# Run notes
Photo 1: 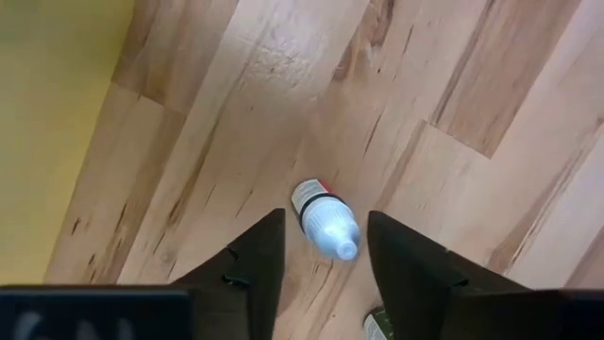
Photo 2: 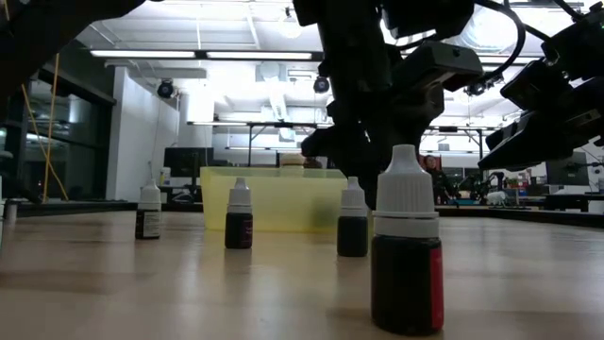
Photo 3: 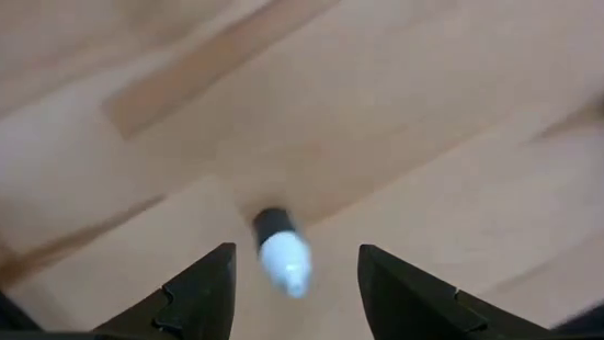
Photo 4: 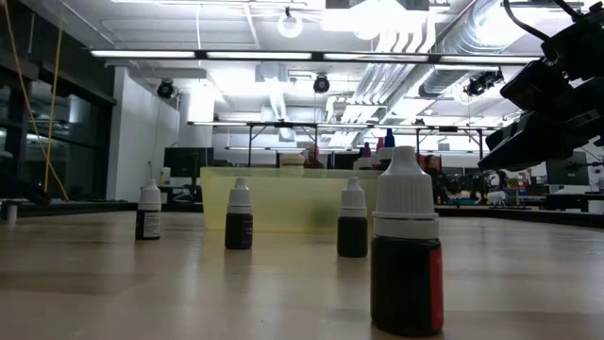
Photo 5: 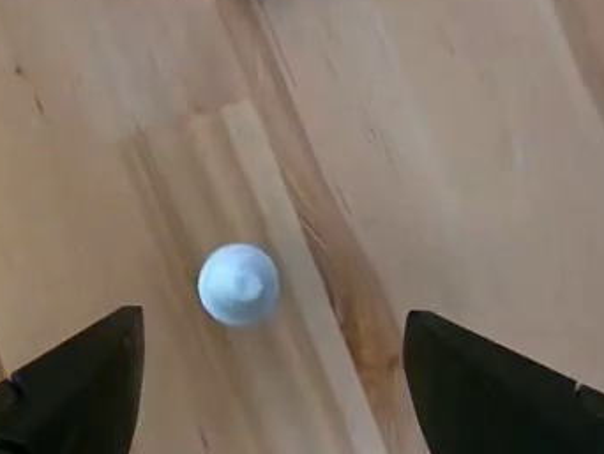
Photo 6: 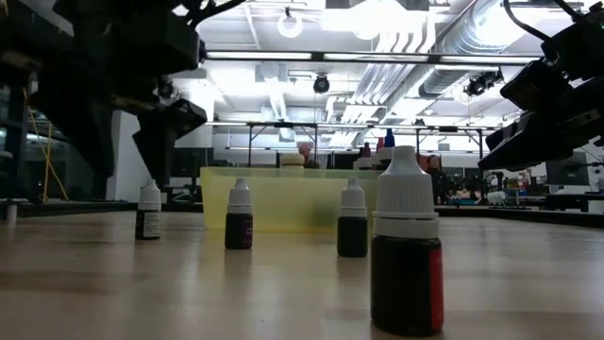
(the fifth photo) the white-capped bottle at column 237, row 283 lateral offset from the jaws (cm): left: 0.9
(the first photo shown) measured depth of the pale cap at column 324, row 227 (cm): 9.5
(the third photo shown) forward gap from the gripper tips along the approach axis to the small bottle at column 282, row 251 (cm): 1.6
